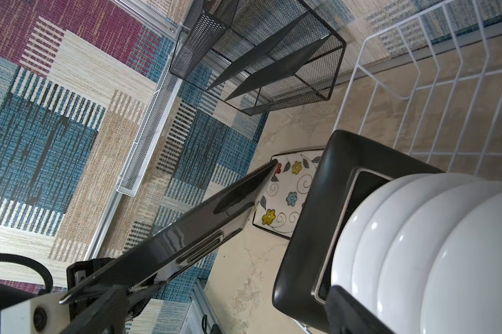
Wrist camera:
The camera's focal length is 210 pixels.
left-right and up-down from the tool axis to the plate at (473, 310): right by 163 mm and down by 45 mm
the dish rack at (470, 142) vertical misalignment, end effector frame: up by 4 mm
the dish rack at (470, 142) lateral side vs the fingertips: right
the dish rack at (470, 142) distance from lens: 287 mm
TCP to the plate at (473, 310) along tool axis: 22 mm
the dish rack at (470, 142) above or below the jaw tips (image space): above
